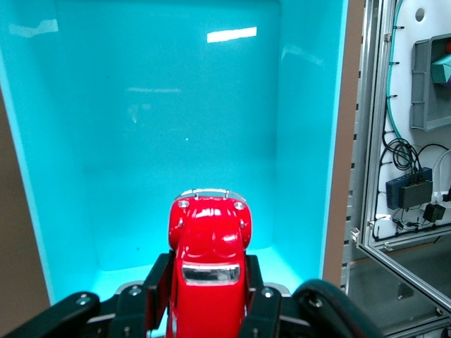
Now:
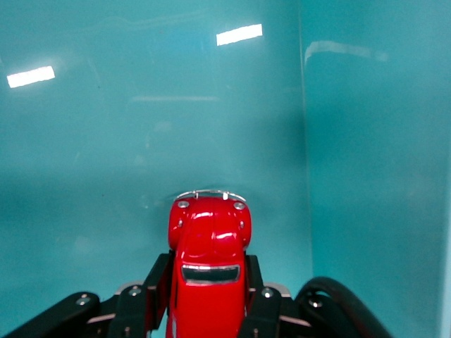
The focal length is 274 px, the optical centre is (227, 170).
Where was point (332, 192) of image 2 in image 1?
[288, 144]
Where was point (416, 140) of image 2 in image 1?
[322, 113]
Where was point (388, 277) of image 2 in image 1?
[310, 180]
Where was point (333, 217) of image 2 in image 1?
[288, 158]
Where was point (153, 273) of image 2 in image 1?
on the gripper
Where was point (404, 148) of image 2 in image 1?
[318, 117]
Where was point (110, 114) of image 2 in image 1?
[172, 90]
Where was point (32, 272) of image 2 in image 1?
[114, 179]
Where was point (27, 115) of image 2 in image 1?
[127, 86]
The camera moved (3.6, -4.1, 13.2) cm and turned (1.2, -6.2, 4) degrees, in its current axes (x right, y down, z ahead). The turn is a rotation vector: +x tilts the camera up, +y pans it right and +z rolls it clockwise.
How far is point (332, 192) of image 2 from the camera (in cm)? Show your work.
In image 1: (288, 144)
Lens distortion: small
With the camera's turn undone = (288, 144) rotated by (-1.2, 6.2, -4) degrees = (318, 144)
Shift in y = 144 - 192 = -48 px
Pixels from centre = 144 - 170 = -26 px
Depth = (focal length * move down - pixels from centre * move ahead) / shift = (274 * (-4.1) - (-26) * 13.2) / (-48) = (-1123.4 - (-343.2)) / (-48) = -780.2 / (-48) = 16.3 cm
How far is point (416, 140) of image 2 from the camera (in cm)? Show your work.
In image 1: (322, 113)
Lens distortion: small
With the camera's turn undone = (322, 113) rotated by (-1.2, 6.2, -4) degrees = (352, 109)
Shift in x = 352 - 416 = -64 px
Pixels from centre = 352 - 227 = 125 px
Depth = (focal length * move right - pixels from centre * move ahead) / shift = (274 * 3.6 - 125 * 13.2) / (-64) = (986.4 - 1650) / (-64) = -663.6 / (-64) = 10.4 cm
